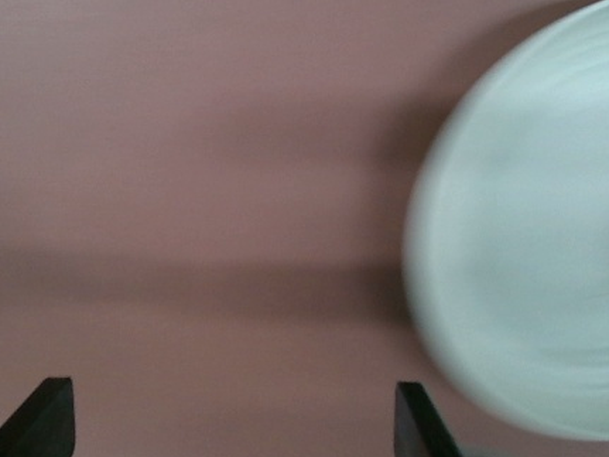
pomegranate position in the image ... Not found.
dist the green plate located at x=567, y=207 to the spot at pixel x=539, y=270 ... 0.036 m.
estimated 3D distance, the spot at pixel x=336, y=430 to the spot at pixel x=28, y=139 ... 0.229 m.
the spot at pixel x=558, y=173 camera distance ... 0.276 m.
